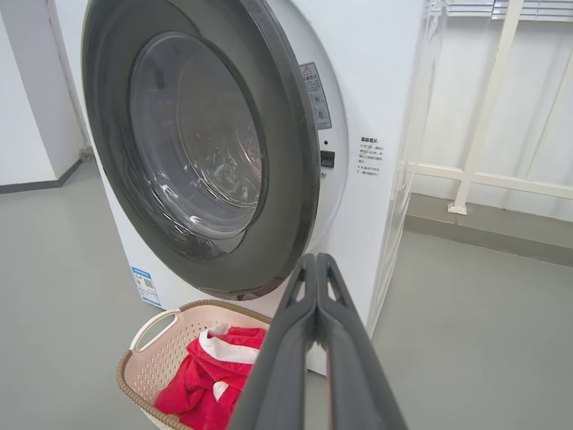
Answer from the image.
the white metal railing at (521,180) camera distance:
43 inches
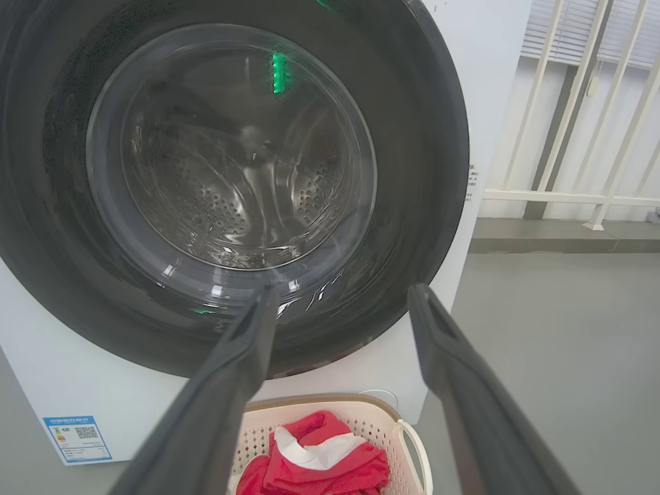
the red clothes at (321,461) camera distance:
16 inches
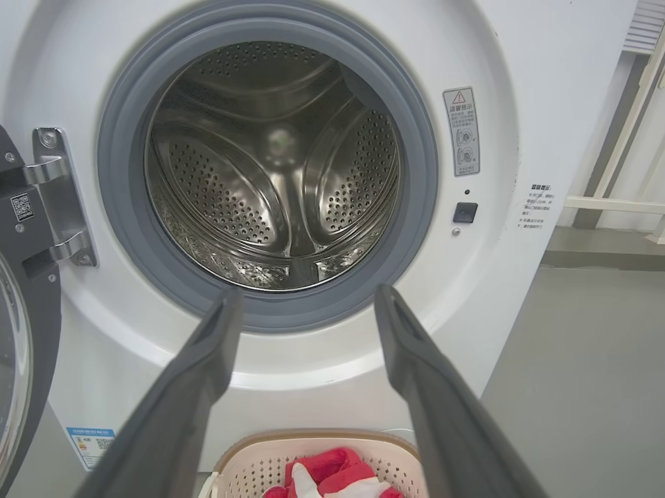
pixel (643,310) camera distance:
45 inches
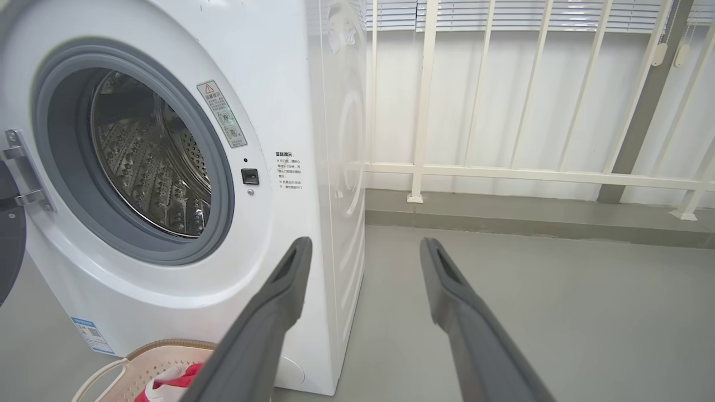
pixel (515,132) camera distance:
48 inches
